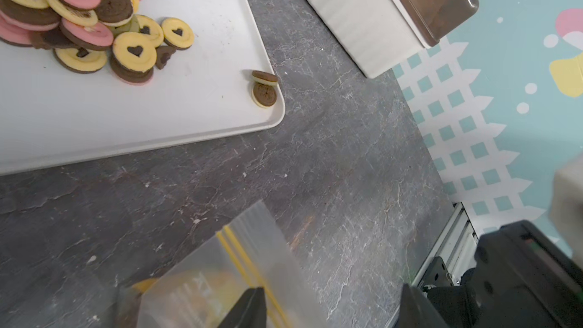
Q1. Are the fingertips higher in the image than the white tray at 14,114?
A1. no

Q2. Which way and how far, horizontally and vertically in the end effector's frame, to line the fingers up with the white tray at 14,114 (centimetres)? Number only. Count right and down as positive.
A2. [-20.8, -2.1]

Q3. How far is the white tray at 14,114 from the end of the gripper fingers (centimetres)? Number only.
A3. 23.7

